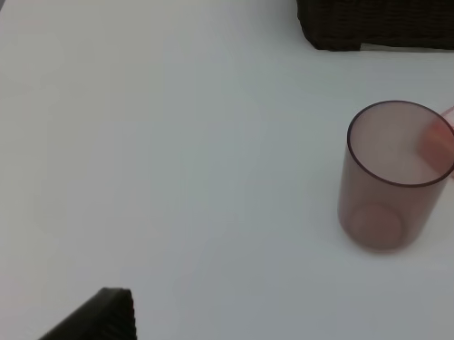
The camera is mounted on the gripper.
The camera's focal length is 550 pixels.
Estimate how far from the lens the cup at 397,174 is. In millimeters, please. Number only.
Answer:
384
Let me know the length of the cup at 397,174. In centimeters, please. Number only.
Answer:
10.7
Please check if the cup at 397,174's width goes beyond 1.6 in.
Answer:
yes
